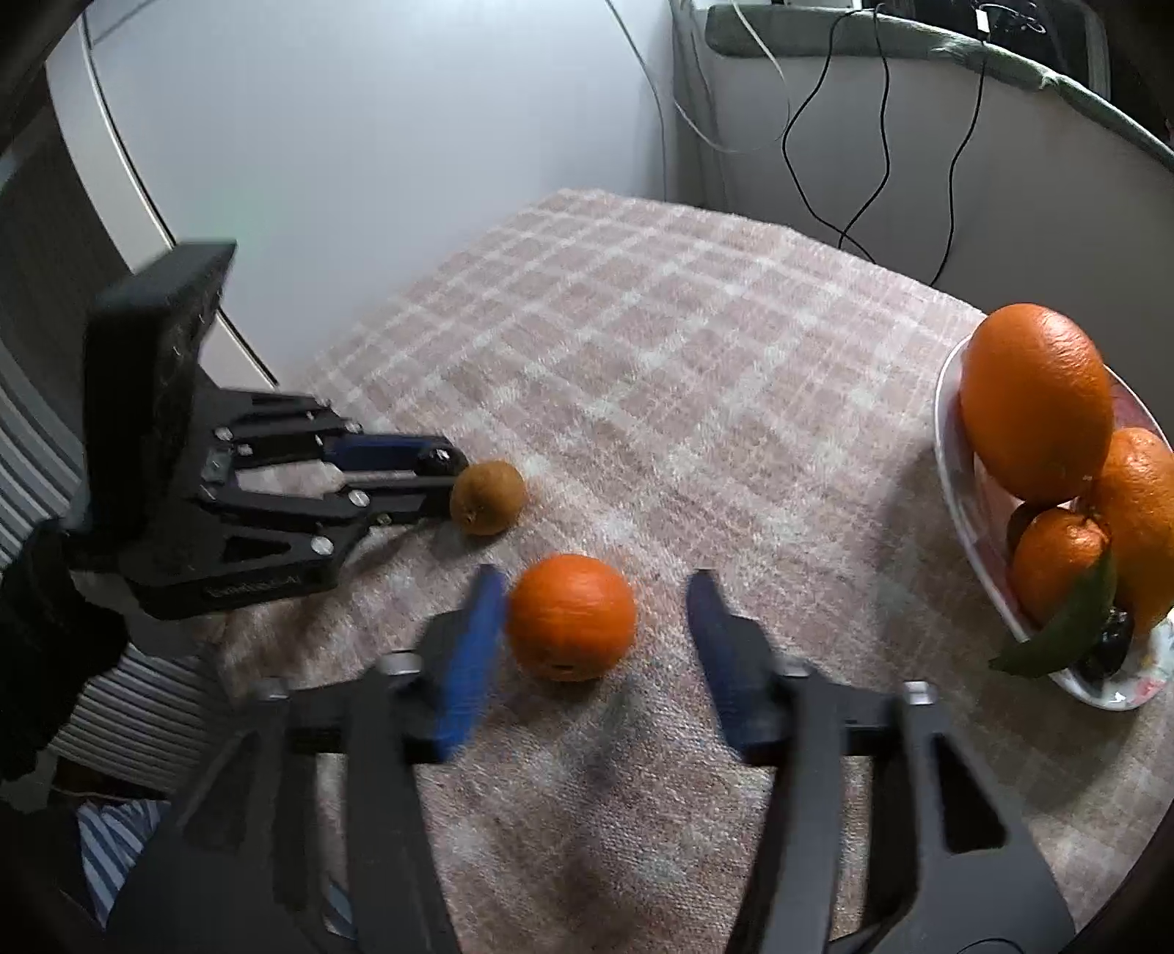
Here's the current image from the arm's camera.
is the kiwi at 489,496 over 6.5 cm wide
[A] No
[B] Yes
A

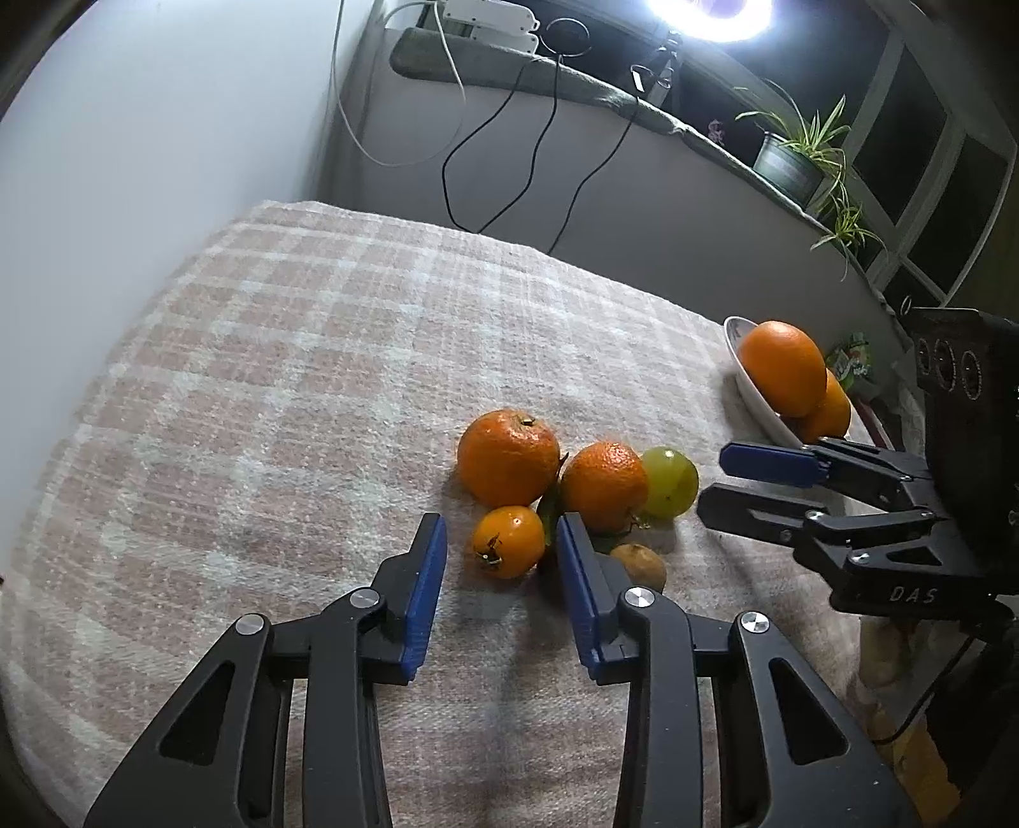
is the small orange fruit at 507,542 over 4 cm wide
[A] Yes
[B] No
B

